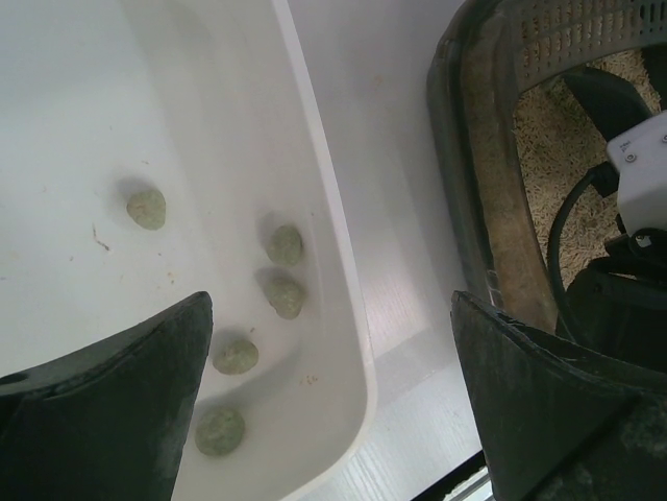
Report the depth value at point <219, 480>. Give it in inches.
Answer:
About 11.1in
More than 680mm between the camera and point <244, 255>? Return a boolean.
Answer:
False
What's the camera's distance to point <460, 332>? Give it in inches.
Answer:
About 5.5in
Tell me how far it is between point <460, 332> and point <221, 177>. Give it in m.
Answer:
About 0.204m
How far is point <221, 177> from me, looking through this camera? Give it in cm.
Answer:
About 28.2cm
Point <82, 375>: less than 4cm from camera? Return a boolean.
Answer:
False
